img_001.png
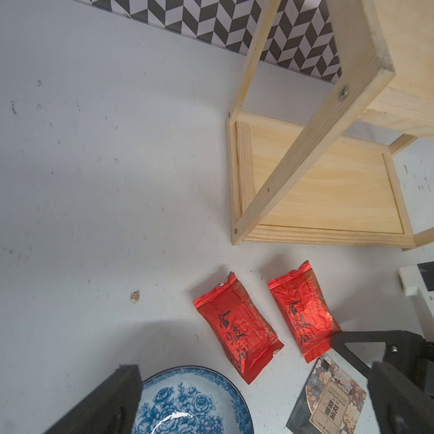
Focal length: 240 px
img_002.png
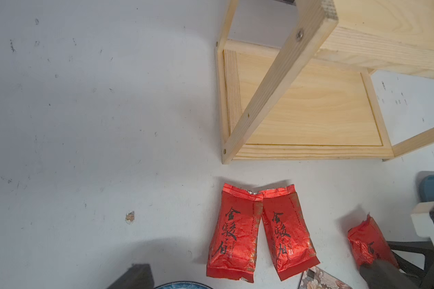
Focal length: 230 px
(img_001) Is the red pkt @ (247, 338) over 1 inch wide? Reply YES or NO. YES
